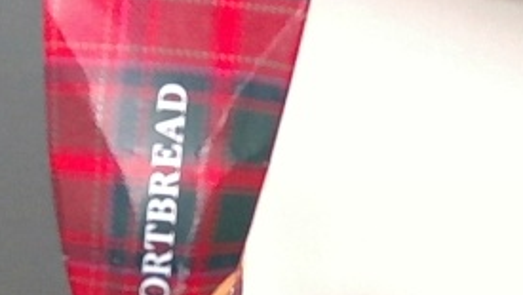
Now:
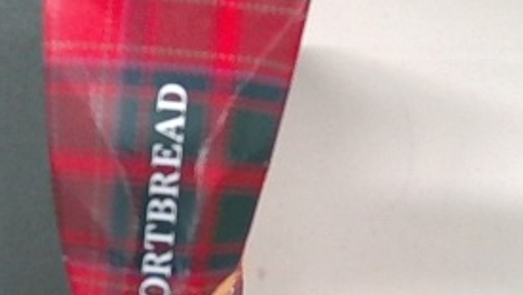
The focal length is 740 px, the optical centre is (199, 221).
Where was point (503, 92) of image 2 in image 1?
[382, 62]
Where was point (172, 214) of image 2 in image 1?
moved
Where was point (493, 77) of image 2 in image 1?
[379, 53]
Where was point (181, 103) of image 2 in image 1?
moved
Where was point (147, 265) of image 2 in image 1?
moved
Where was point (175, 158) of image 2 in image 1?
moved
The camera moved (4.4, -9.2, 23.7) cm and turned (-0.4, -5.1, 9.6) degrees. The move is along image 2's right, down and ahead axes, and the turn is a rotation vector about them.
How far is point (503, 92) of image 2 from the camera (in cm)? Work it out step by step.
Match in image 1: (382, 62)
Lens distortion: small
With the camera's turn undone = (382, 62) rotated by (0.4, 5.1, -9.6) degrees = (423, 18)
Disparity in x = 423 − 503 = -80 px
Pixels from centre = 423 − 199 = 224 px
Depth = (focal length × move right − pixels from centre × move ahead) / disparity = (740 × 4.4 − 224 × 23.7) / (-80) = (3256 − 5308.8) / (-80) = -2052.8 / (-80) = 25.7 cm
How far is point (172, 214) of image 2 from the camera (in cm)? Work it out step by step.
Match in image 1: it moved, so can't triangulate
Depth ≈ 10.7 cm
